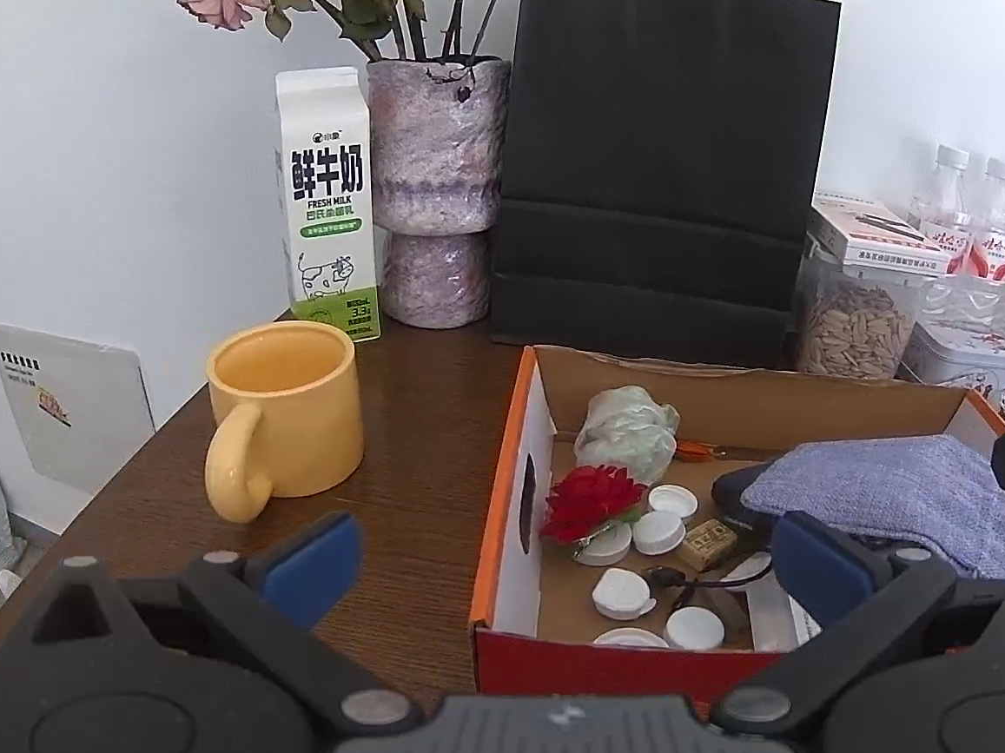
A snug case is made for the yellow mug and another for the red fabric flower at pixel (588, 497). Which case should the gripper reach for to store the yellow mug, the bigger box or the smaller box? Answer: the bigger box
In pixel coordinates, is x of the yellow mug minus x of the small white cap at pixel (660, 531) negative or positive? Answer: negative
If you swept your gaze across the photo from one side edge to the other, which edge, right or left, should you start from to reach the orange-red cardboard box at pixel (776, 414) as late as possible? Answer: left
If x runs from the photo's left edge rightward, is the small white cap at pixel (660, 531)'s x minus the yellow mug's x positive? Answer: yes
